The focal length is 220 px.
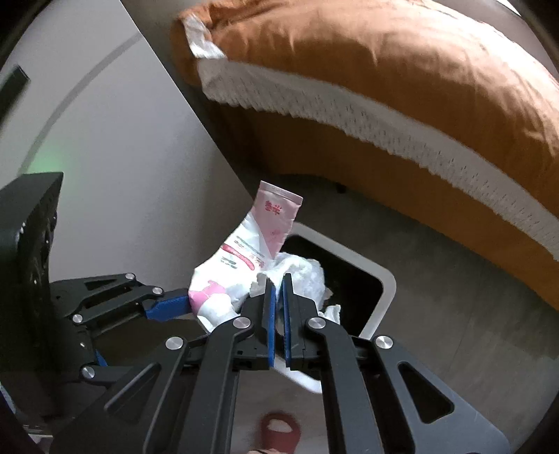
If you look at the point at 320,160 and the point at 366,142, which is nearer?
the point at 366,142

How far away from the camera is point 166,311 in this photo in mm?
124

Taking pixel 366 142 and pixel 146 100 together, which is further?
pixel 366 142

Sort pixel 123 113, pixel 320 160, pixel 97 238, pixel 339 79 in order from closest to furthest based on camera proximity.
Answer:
pixel 123 113 < pixel 97 238 < pixel 339 79 < pixel 320 160

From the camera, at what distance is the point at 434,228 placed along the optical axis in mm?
432

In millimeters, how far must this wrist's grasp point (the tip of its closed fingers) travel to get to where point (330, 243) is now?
208

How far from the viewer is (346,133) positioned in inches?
12.11

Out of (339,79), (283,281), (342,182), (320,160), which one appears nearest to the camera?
(283,281)

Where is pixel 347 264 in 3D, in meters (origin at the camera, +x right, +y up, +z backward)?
(0.103, -0.054, -0.311)

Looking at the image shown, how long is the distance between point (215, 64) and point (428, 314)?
0.782 meters

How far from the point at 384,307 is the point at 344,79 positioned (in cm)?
32.2

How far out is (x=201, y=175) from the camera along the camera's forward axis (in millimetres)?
335

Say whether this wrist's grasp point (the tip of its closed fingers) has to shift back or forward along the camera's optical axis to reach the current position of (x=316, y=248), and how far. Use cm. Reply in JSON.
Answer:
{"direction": "forward", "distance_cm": 20.5}

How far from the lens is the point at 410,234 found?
0.565m

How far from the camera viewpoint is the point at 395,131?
0.250m

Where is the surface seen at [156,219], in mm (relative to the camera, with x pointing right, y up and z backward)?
(-187, 15, -291)

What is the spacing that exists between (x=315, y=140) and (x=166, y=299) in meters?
0.400

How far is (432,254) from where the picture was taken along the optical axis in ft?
1.714

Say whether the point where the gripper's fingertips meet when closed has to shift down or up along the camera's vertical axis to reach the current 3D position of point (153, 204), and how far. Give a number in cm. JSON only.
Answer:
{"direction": "up", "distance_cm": 7.3}

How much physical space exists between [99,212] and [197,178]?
17.1cm

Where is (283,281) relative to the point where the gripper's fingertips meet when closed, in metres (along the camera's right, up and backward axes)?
(0.001, 0.006, 0.007)

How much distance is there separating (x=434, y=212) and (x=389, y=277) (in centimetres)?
23.3

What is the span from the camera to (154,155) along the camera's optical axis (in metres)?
0.243

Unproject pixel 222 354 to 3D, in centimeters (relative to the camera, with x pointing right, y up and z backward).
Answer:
(-1.9, -4.3, -6.2)

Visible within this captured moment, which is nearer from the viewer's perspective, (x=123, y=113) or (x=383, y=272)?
(x=123, y=113)

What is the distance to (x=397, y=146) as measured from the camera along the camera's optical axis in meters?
0.270

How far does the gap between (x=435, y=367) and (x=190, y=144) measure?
790mm
